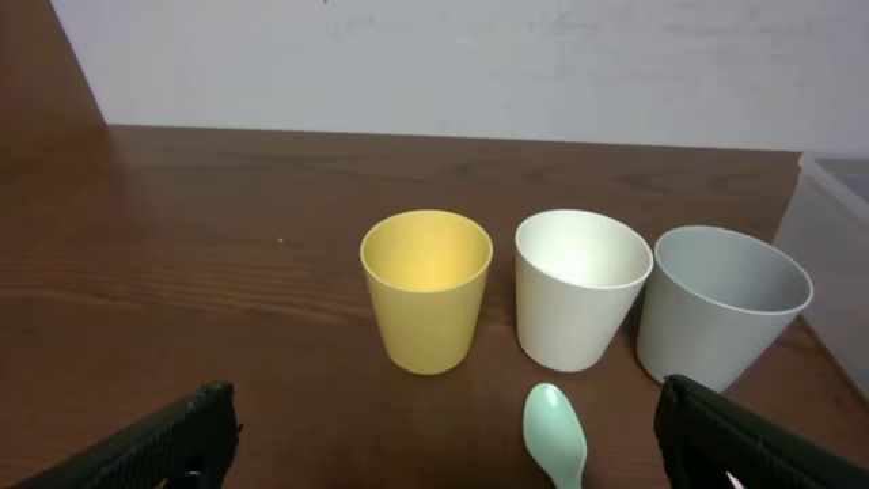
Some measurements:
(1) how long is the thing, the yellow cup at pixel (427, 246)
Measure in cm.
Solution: 10.1
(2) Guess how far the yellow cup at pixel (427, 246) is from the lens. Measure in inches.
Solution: 11.5
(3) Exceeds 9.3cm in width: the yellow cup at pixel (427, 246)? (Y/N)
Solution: N
